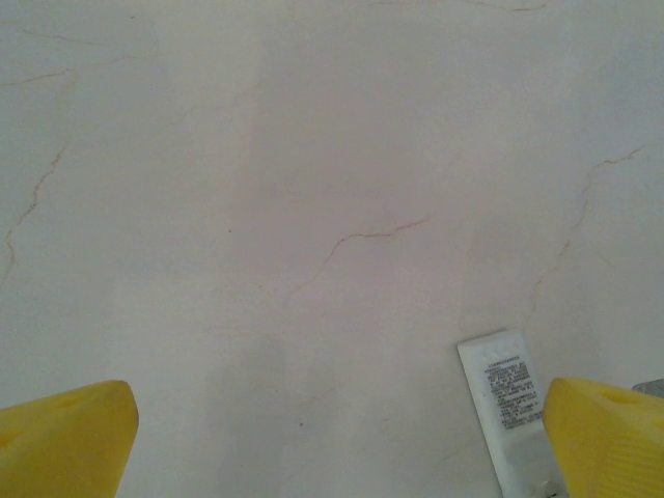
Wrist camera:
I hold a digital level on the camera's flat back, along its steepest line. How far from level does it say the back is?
17°.

